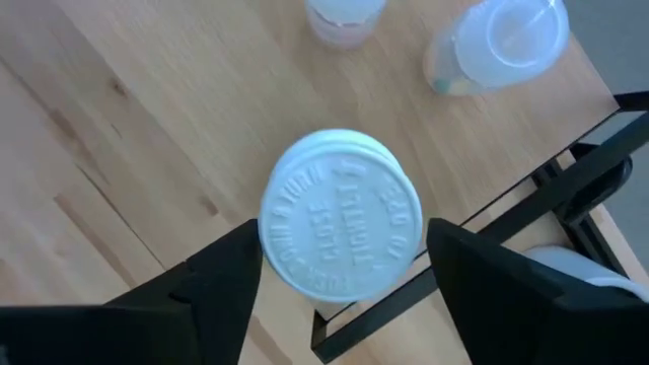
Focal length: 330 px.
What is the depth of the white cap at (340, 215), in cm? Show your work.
Physical size ≈ 4.5 cm
Endpoints: (271, 262), (403, 174)
Size in pixels = √((403 − 271)² + (262 − 174)²) = 159 px
Depth = focal length × physical size / size in pixels = 330 × 4.5 / 159 = 9.3 cm
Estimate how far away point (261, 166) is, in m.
0.180
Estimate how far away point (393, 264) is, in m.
0.095
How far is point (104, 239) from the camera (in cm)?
34.1
